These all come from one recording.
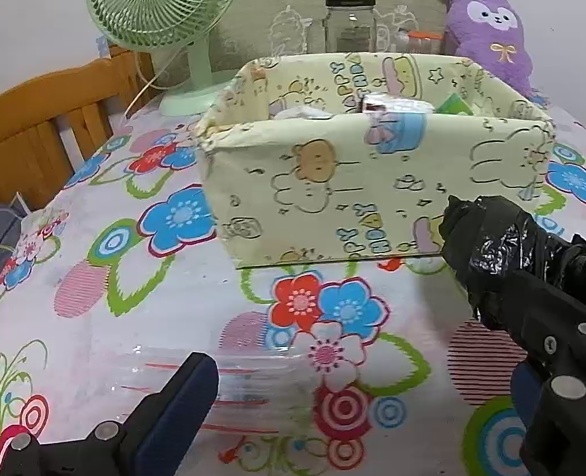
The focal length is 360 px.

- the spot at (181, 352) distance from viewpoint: 191 mm
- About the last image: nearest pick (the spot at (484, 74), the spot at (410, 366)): the spot at (410, 366)
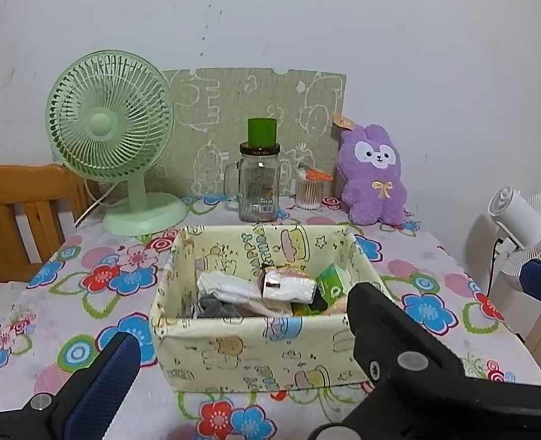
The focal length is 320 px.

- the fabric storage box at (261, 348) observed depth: 226 mm
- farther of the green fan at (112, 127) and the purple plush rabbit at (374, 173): the purple plush rabbit
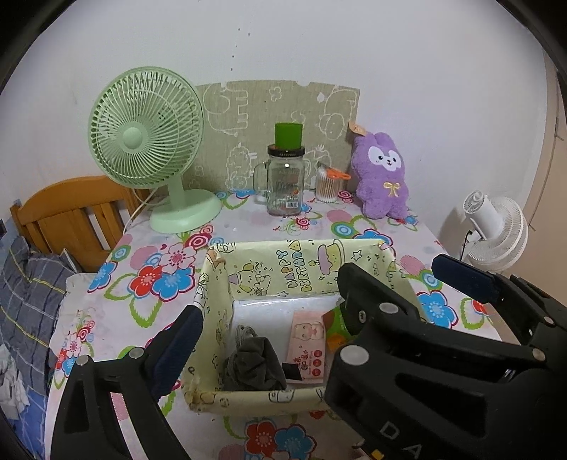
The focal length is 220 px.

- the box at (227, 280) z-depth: 239 mm
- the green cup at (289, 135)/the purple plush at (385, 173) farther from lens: the purple plush
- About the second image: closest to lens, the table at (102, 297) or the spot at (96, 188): the table at (102, 297)
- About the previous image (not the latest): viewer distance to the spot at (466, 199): 761 mm
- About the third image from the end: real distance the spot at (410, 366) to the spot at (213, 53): 641 mm
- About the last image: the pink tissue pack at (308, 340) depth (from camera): 223 mm
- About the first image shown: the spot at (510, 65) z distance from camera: 422 mm
